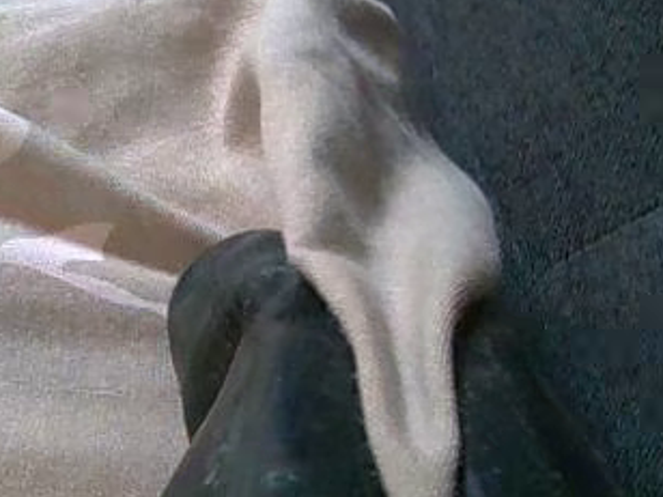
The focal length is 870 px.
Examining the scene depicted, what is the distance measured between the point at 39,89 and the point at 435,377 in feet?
0.28

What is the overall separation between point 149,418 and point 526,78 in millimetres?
120

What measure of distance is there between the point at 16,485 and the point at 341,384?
4.6 centimetres

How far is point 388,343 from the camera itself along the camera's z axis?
67 millimetres

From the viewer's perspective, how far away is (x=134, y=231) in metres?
0.11

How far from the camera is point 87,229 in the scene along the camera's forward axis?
11.2 cm

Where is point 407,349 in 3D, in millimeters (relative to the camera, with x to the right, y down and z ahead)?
(6, 8, 67)

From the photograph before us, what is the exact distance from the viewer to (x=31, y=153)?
4.59 inches

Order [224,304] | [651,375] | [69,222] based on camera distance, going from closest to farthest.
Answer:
[224,304] < [69,222] < [651,375]

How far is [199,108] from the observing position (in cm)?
12.7

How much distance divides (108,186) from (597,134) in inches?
3.83

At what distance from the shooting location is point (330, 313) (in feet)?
0.22

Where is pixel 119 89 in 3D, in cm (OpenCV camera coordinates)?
(-3.2, -2.4, 12.7)

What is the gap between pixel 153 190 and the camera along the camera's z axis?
0.385 feet

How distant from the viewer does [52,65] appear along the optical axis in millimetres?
128

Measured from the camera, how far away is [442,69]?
205mm

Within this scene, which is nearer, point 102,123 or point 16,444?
point 16,444

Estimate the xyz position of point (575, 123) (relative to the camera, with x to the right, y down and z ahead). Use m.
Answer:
(0.048, -0.024, 0.171)

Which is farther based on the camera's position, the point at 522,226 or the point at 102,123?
the point at 522,226

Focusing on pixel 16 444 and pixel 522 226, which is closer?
pixel 16 444

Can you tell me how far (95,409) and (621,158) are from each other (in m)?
0.11

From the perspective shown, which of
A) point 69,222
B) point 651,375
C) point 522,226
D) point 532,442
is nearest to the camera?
point 532,442
